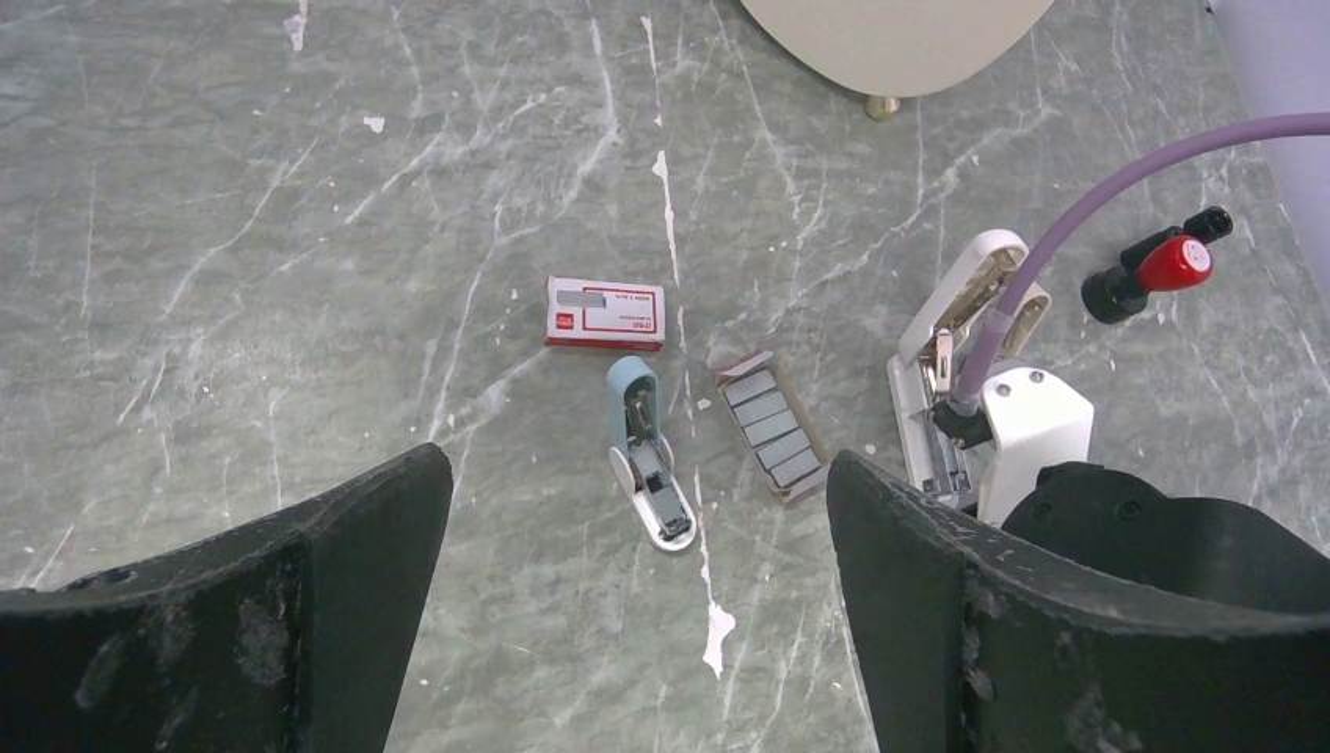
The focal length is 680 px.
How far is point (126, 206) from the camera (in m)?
0.35
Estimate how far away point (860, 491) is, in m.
0.13
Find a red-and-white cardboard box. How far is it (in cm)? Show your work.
Position in the image: (606, 311)
Endpoints: (548, 310), (663, 316)
Size in pixels = √((663 - 548)² + (316 - 310)²) = 115 px
True size ≈ 6.7 cm
Depth = focal length · true size / size in pixels = 680 · 6.7 / 115 = 39.6 cm
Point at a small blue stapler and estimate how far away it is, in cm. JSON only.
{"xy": [651, 471], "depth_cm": 36.8}
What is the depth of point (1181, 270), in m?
0.45
